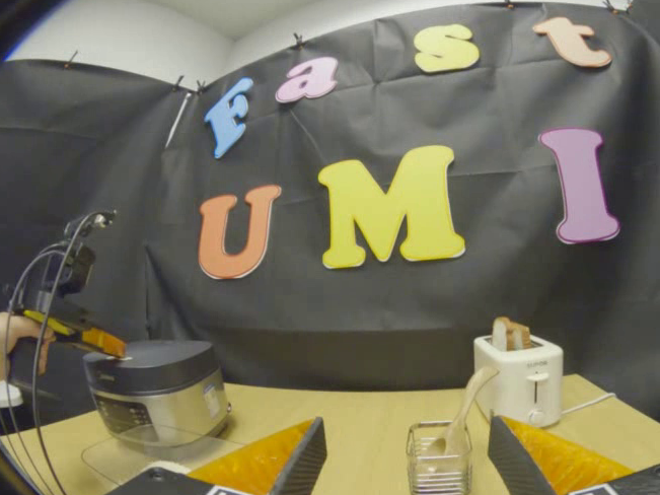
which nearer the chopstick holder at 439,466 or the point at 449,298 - The chopstick holder at 439,466
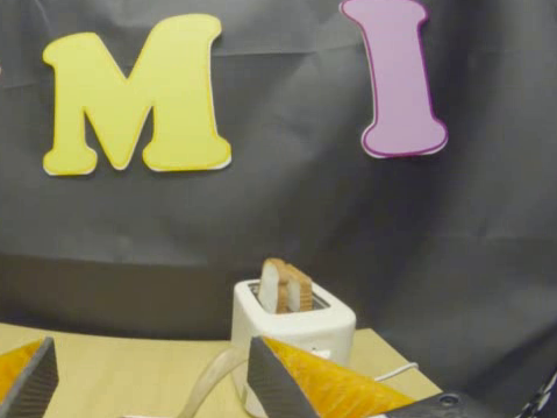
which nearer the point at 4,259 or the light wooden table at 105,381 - The light wooden table at 105,381
